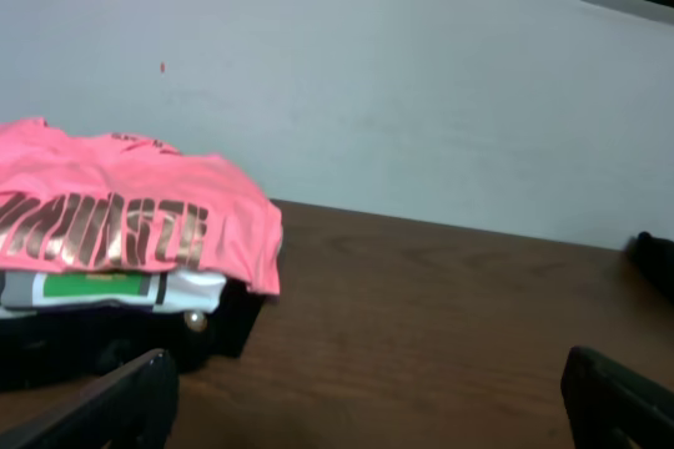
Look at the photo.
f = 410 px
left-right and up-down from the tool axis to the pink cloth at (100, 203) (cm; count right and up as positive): -20.8, -5.3
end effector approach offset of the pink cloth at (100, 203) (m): 0.223
